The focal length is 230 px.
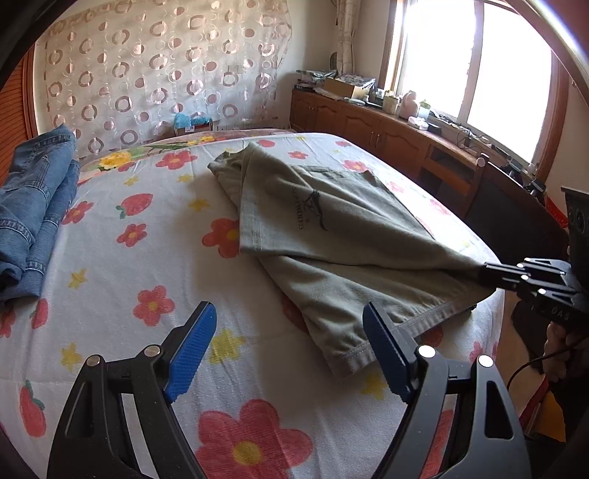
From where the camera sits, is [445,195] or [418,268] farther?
[445,195]

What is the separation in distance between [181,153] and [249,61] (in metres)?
1.568

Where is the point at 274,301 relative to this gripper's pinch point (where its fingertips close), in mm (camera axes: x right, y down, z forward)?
(-9, -1, 11)

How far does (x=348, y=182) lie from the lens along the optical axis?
0.253 m

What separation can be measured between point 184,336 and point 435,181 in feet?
4.384

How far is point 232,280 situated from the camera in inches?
5.89

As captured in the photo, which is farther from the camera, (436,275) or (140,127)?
(140,127)

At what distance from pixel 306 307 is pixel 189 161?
9.93 inches

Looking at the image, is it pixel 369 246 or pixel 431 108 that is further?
pixel 431 108

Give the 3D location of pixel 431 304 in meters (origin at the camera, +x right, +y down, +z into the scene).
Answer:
(0.102, 0.040, 0.136)

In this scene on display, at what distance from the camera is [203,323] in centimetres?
9.5

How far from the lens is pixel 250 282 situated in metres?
0.150

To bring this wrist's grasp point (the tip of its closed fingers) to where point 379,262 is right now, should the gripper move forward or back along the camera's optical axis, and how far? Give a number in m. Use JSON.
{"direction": "forward", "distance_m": 0.031}

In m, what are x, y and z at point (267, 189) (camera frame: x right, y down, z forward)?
(-0.018, -0.050, 0.187)

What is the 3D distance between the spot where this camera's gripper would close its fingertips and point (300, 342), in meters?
0.021

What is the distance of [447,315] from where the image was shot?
0.432 ft

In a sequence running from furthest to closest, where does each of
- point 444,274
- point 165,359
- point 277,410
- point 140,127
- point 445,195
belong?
point 140,127, point 445,195, point 444,274, point 277,410, point 165,359

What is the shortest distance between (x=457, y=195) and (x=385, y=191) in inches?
38.42

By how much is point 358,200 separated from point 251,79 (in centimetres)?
171.0

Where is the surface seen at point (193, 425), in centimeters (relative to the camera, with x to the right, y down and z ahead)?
(-4.8, 8.8, 8.1)

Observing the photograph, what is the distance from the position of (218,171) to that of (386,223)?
7.04 inches

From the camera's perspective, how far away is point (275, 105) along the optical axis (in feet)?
5.243

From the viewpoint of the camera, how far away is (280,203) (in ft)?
0.593

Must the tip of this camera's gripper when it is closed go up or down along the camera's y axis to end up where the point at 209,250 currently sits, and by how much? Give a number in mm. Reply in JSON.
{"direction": "up", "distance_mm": 34}

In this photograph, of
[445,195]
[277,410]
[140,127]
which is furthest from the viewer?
[140,127]

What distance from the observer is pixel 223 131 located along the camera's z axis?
1.087 meters

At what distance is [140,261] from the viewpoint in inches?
5.86
